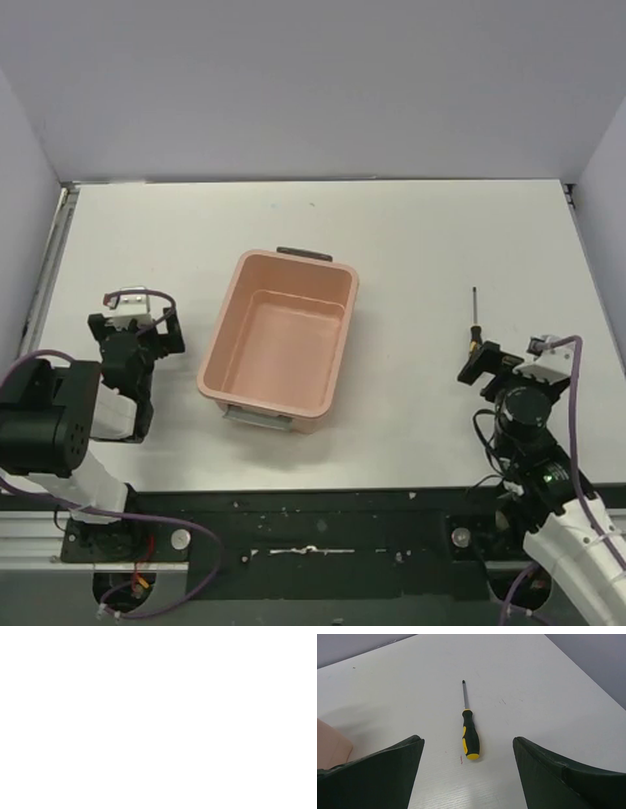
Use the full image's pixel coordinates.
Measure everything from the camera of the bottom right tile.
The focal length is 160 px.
<question>How distant is the bin at (328, 743) from the gripper fingertips (cm)?</question>
<answer>29.0 centimeters</answer>
